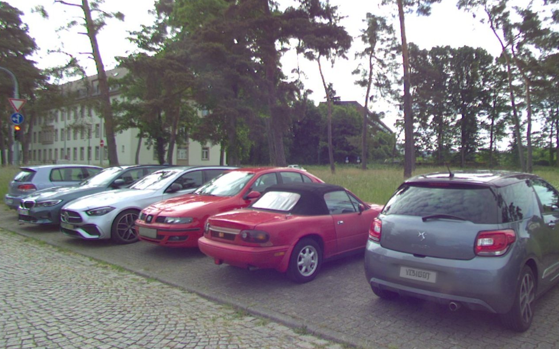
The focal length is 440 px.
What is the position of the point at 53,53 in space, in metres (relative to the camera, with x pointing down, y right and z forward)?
(-7.81, -14.73, 30.41)

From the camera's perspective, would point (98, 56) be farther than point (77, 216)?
Yes

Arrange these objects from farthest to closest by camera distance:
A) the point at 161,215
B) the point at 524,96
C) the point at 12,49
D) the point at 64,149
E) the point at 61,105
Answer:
1. the point at 64,149
2. the point at 524,96
3. the point at 12,49
4. the point at 61,105
5. the point at 161,215

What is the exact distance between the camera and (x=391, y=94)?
56610mm

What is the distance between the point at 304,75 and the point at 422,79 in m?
42.2

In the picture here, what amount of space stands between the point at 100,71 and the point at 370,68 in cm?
3606

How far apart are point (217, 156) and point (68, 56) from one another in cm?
4515

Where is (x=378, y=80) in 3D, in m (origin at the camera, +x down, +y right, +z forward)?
(-12.17, 13.30, 57.15)

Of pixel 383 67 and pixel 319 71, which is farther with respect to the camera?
pixel 383 67

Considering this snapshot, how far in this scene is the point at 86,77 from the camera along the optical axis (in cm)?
3198

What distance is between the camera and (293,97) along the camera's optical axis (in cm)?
1737

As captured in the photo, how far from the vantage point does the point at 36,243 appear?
958 centimetres

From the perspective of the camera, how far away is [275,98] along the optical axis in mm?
17746

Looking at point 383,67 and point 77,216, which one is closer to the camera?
point 77,216

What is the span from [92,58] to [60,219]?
83.7ft

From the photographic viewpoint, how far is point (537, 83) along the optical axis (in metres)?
49.7

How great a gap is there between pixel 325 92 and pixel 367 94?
1296cm

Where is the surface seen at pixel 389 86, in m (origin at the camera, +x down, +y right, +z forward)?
(-11.33, 14.52, 56.17)

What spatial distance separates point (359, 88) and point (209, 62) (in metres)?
48.7

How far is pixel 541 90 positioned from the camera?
4927 centimetres

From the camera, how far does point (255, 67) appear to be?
54.1ft

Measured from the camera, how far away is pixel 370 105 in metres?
58.1

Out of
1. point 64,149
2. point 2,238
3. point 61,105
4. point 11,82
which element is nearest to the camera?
point 2,238
